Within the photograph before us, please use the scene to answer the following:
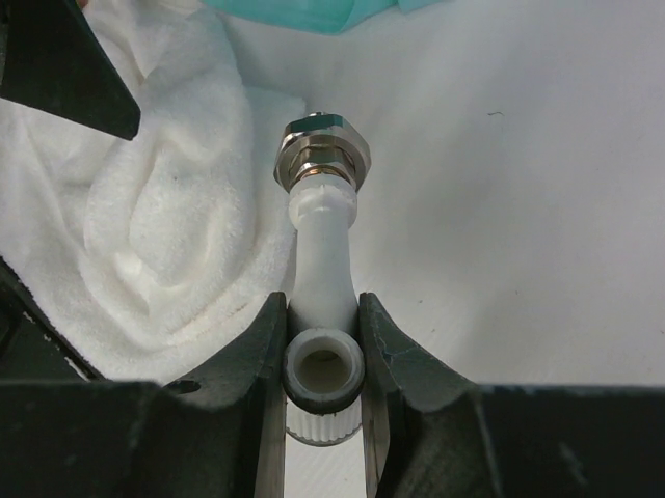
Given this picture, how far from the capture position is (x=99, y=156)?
37.4cm

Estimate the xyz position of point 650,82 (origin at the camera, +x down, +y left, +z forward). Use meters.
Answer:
(-0.103, -0.196, 0.275)

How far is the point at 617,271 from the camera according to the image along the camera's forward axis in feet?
0.87

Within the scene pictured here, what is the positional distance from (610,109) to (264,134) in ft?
0.73

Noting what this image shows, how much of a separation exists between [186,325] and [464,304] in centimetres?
18.5

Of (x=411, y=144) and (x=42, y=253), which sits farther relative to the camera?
(x=42, y=253)

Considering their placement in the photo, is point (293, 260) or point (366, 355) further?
point (293, 260)

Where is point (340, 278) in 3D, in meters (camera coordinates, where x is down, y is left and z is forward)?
(0.009, -0.002, 0.137)

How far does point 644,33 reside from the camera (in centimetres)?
28.0

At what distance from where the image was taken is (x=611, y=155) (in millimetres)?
276

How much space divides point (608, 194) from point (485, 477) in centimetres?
28.9

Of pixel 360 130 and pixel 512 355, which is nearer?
pixel 512 355

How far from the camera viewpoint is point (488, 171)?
0.980ft

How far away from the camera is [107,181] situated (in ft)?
0.95

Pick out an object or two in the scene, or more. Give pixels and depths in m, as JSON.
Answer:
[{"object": "white plastic spout", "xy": [323, 259], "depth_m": 0.141}, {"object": "worktop", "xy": [567, 156], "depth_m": 0.284}, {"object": "silver threaded fitting", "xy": [323, 151], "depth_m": 0.181}]

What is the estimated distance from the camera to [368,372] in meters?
0.11

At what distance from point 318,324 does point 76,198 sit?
1.031 ft

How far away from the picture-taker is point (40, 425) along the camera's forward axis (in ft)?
0.11
